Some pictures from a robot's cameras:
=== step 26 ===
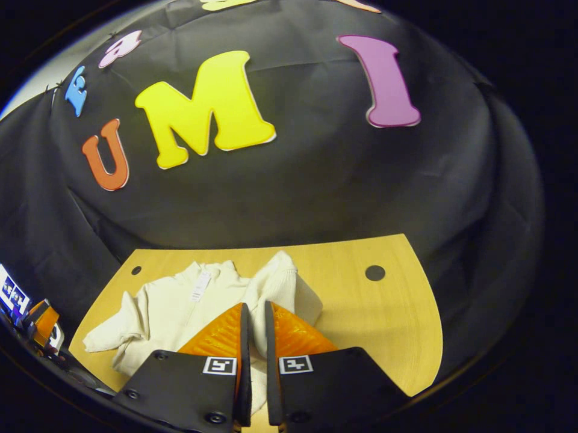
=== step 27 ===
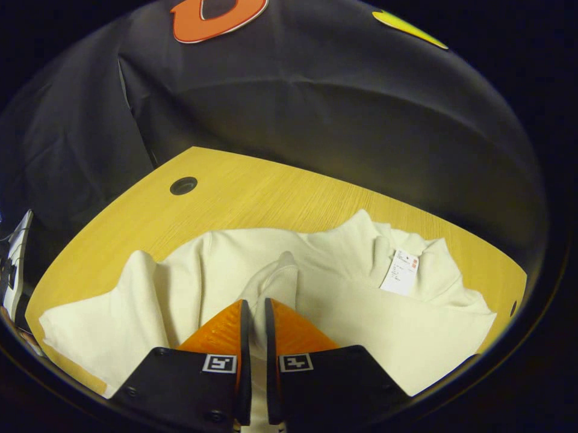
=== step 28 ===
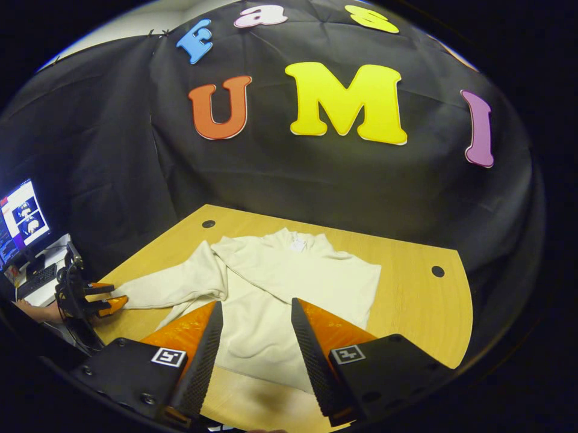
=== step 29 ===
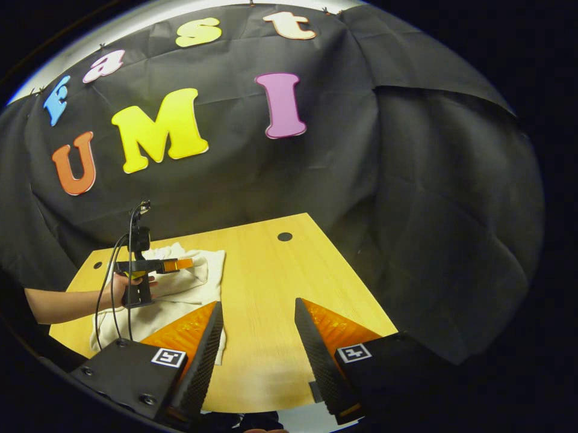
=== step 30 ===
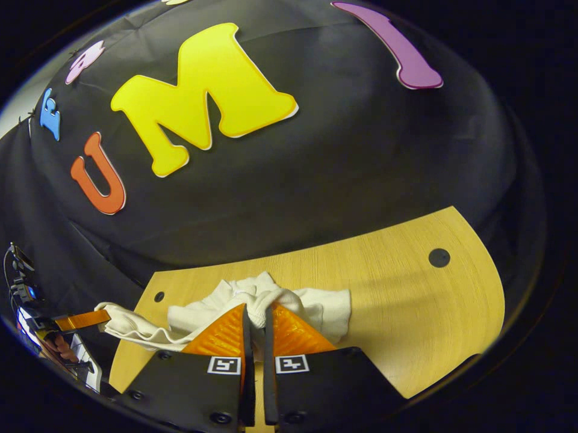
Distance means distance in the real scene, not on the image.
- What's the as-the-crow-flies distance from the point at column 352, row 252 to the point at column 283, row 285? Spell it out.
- nineteen centimetres
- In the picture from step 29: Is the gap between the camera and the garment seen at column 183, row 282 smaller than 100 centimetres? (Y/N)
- Y
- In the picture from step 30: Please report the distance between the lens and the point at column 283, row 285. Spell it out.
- forty-four centimetres
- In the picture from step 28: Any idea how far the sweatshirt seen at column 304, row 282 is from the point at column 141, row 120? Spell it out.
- one hundred eight centimetres
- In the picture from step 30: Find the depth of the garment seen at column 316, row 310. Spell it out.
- thirty-four centimetres
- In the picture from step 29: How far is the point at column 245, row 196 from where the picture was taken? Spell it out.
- seventy-five centimetres
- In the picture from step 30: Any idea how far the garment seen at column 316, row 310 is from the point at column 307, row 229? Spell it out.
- twenty-two centimetres
